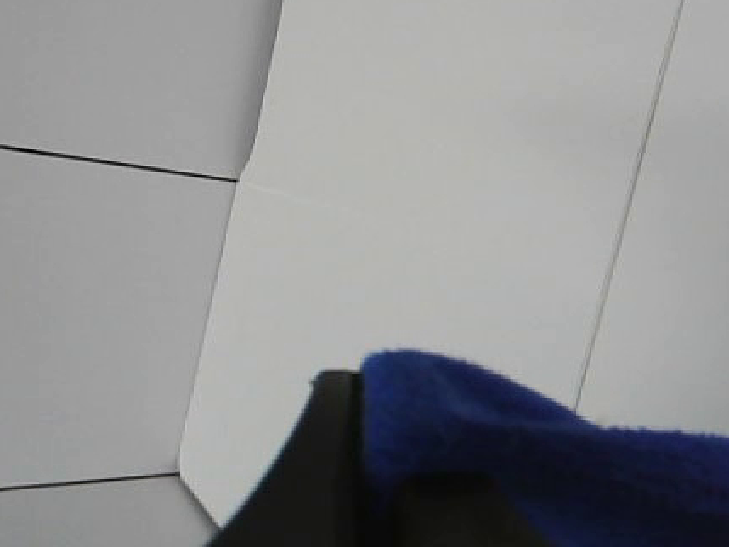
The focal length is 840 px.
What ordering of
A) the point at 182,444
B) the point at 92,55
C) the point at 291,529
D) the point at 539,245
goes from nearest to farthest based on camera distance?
the point at 291,529, the point at 539,245, the point at 92,55, the point at 182,444

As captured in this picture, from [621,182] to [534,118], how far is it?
0.105 m

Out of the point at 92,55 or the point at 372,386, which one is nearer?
the point at 372,386

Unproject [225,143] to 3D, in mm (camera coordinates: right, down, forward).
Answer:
(-186, -173, 1107)

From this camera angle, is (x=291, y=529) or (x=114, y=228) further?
(x=114, y=228)

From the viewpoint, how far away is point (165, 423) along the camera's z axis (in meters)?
1.183

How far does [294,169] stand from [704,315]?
55.4cm

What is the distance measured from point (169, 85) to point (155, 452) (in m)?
0.506

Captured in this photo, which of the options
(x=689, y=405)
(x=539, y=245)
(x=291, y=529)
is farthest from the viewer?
(x=539, y=245)

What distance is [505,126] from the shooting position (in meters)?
0.706

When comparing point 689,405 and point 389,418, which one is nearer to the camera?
point 389,418

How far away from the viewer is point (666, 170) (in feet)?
1.899

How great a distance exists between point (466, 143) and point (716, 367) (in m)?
0.299

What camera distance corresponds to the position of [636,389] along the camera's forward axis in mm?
591

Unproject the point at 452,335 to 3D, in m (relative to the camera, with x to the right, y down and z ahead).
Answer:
(0.078, 0.054, 0.745)

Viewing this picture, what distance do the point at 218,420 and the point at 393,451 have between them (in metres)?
1.036

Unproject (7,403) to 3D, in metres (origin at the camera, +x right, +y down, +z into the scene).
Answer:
(-0.437, 0.158, 1.048)

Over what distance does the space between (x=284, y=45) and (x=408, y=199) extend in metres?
0.339

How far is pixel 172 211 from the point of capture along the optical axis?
1099 millimetres

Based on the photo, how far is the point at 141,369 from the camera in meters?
1.139

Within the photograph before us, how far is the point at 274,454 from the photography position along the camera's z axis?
97.6 centimetres

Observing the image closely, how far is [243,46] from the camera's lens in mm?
1078

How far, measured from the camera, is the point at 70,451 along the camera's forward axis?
1114 mm
